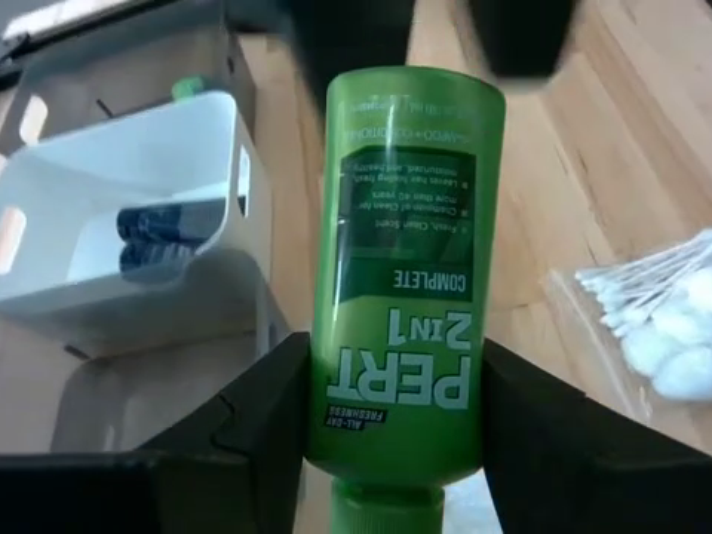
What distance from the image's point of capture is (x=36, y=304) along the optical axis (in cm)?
28.6

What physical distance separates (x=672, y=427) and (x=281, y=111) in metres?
0.368

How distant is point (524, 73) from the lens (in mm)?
67

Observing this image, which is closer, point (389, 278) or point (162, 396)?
point (389, 278)

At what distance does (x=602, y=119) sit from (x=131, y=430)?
385 millimetres

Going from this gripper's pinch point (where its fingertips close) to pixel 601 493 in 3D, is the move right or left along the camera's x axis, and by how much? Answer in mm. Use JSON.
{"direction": "right", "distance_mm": 23}

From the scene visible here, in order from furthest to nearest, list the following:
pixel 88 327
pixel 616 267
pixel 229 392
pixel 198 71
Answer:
pixel 198 71
pixel 88 327
pixel 616 267
pixel 229 392

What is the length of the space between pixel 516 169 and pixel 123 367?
0.307 m

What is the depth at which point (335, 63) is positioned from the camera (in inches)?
5.55

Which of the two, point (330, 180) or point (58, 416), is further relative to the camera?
point (58, 416)

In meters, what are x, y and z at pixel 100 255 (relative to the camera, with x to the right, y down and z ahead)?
(-0.212, -0.009, 0.389)

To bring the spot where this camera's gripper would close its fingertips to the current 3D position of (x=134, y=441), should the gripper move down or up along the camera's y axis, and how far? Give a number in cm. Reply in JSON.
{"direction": "down", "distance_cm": 9.1}

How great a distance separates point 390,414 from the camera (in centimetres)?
8.5

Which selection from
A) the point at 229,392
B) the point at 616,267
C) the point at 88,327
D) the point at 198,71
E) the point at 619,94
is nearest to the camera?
the point at 229,392

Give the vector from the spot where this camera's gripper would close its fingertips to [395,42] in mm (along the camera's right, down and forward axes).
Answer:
(5, -88, 36)

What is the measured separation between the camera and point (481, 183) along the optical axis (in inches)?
3.57

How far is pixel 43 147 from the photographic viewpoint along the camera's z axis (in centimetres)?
35.9

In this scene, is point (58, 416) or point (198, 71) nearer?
point (58, 416)

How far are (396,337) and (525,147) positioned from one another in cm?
30.2

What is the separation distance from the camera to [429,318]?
0.085 m

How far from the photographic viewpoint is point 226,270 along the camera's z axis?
0.277 meters

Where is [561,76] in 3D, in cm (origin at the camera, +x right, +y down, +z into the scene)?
(15.8, -14.7, 37.4)

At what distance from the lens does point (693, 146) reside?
315 mm

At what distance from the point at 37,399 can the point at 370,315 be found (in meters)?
0.320

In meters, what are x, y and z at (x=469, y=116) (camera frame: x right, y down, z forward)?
(0.021, -0.028, 0.091)

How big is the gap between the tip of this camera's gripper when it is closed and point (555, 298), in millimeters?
207
